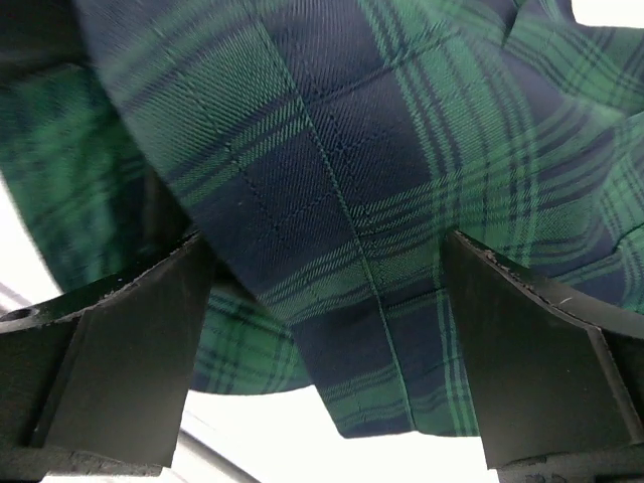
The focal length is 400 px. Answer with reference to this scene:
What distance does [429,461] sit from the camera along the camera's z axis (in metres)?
0.266

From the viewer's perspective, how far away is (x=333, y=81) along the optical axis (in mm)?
110

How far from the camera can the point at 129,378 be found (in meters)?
0.091

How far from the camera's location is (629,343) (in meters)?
0.063

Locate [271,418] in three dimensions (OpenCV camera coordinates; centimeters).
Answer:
(-3.8, 11.6, 28.4)

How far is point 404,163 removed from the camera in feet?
0.399

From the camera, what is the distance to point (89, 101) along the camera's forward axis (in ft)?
0.352

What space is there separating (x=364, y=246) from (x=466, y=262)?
3.3 centimetres

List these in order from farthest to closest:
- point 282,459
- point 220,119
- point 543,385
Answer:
point 282,459 → point 220,119 → point 543,385

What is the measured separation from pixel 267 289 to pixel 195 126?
58 mm

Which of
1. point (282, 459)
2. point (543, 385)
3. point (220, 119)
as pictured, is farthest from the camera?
point (282, 459)

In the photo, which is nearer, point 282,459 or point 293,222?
point 293,222

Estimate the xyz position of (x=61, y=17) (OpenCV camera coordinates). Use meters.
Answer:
(-0.063, -0.058, 0.093)

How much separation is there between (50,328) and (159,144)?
6.4cm

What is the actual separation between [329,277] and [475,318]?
5.0cm

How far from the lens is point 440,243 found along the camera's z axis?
0.138 meters

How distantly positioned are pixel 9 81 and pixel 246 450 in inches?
10.33

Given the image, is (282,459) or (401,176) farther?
(282,459)

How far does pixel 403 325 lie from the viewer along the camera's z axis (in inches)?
5.98

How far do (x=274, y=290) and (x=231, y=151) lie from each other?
0.050m

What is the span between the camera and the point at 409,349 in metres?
0.156

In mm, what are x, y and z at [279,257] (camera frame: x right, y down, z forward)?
(-15, 0, 133)
